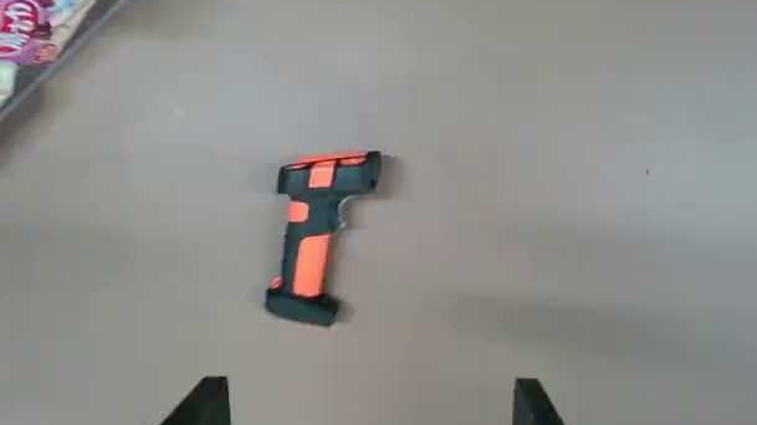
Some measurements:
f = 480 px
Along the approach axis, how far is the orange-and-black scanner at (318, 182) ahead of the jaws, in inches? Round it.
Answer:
12 inches
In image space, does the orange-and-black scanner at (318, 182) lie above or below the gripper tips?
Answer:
above
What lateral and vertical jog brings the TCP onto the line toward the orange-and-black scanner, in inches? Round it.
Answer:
3 inches to the left; 2 inches up
